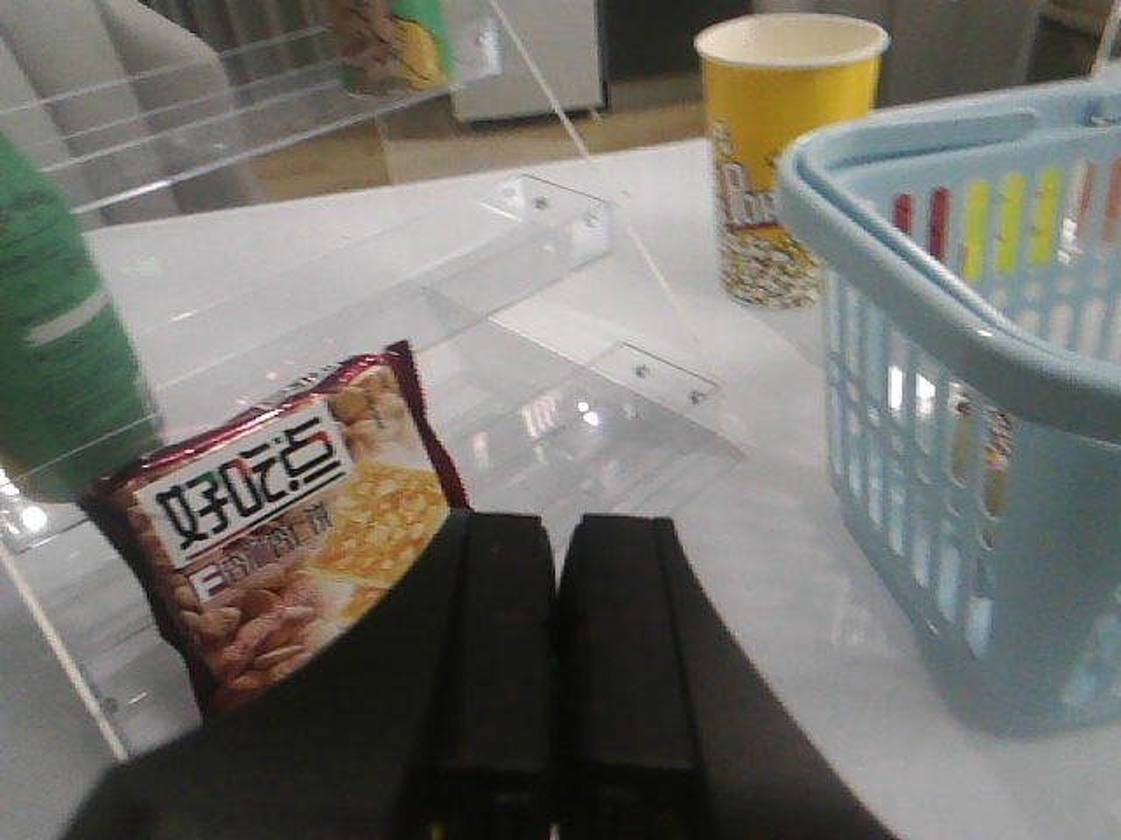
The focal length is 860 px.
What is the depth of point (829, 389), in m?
0.42
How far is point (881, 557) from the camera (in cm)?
40.6
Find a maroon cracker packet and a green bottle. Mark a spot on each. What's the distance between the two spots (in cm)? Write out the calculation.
Maroon cracker packet: at (270, 525), depth ~ 34.8 cm
Green bottle: at (76, 406), depth ~ 33.5 cm
Difference in the image plane ~ 8.6 cm
Depth difference = 34.8 - 33.5 = 1.3 cm
Straight-line distance = sqrt(difference in the image plane**2 + depth difference**2) = sqrt(8.6**2 + 1.3**2) = 8.7 cm
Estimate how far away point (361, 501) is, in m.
0.38
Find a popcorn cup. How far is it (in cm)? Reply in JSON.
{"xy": [783, 74], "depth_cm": 52.6}
